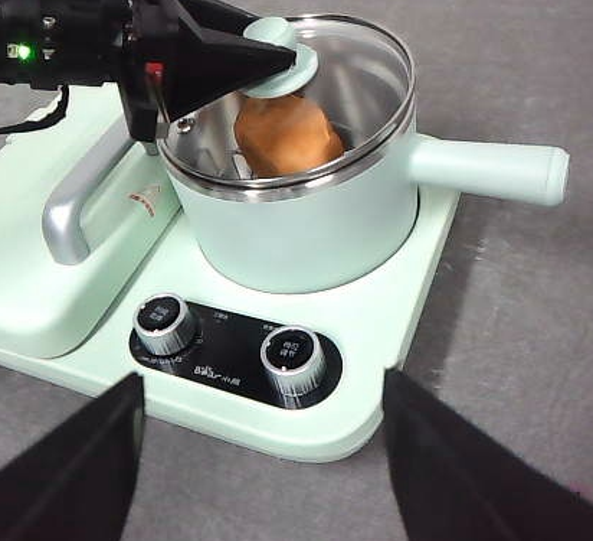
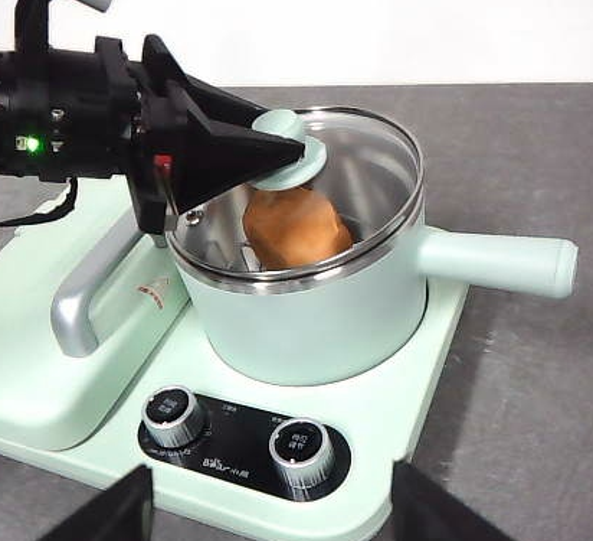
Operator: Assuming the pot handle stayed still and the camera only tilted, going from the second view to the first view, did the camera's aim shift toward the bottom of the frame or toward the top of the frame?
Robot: Toward the bottom of the frame.
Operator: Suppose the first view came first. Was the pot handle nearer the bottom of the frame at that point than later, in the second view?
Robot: No.
